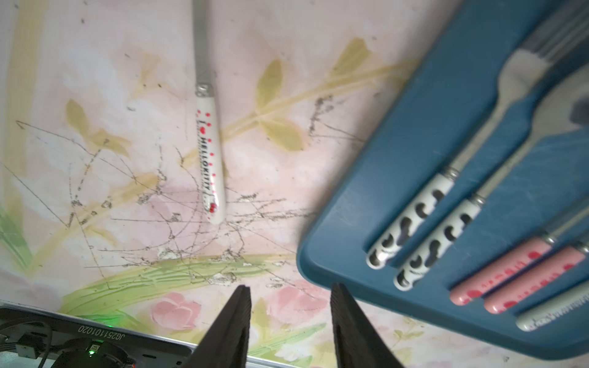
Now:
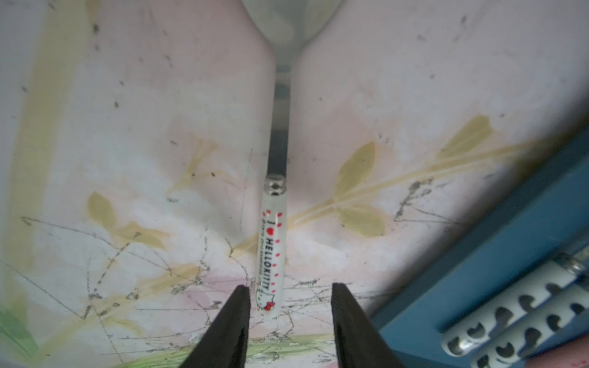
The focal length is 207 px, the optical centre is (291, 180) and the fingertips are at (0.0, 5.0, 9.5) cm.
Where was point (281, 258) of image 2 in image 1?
[216, 159]
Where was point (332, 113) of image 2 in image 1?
[242, 32]
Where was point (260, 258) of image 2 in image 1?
[199, 159]
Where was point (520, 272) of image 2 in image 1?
[419, 186]
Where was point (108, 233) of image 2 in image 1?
[83, 139]
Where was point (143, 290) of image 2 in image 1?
[114, 198]
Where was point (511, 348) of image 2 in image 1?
[419, 260]
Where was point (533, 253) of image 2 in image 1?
[425, 167]
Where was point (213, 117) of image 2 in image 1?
[154, 34]
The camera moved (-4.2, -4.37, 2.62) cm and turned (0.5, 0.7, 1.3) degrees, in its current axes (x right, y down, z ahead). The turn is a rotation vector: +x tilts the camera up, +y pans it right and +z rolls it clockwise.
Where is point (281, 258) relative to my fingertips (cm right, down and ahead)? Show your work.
Same point in image 1: (216, 159)
Lens distortion: small, but non-square pixels can throw off triangulation
Estimated depth ≈ 9.6 cm
Right of the camera ≈ -0.5 cm
Down from the camera ≈ 3.4 cm
Offset = (right, down, depth) - fingertips = (-0.5, 3.4, 9.6) - (0.0, 5.0, 9.5) = (-0.5, -1.6, 0.1) cm
If I closed now, would that point be between the fingertips? maybe
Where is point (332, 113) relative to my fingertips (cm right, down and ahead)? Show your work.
Same point in image 1: (242, 32)
Lens distortion: small
Without the rotation = (242, 32) rotated by (-0.5, -0.7, -1.3) degrees = (236, 35)
Parallax in x = 236 - 332 = -96 px
Pixels from centre = 236 - 291 = -55 px
Depth = (focal length × move right - pixels from centre × move ahead) / parallax = (207 × (-4.2) - (-55) × 2.62) / (-96) = (-869.4 - (-144.1)) / (-96) = -725.3 / (-96) = 7.6 cm
Right of the camera = (x - centre x) × depth / focal length = (332 - 291) × 7.6 / 207 = 1.5 cm
Down from the camera = (y - centre y) × depth / focal length = (113 - 180) × 7.6 / 207 = -2.5 cm
Offset = (right, down, depth) - fingertips = (1.5, -2.5, 7.6) - (0.0, 5.0, 9.5) = (1.5, -7.5, -1.9) cm
If I closed now, would that point be between the fingertips? no
